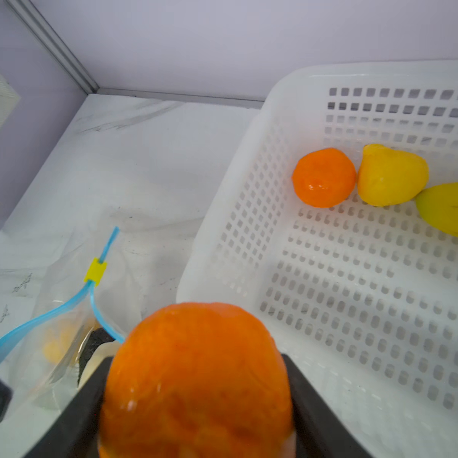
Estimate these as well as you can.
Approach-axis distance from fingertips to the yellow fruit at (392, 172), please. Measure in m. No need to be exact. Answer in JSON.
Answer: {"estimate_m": 0.16}
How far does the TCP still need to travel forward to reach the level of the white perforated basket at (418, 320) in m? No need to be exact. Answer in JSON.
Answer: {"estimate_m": 0.10}
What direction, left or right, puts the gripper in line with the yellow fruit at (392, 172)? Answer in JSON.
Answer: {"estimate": "right"}
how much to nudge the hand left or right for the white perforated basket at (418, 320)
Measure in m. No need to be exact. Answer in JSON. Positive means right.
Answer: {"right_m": 0.20}
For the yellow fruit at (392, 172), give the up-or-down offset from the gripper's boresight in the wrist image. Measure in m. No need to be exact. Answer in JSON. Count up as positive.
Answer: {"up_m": 0.02}
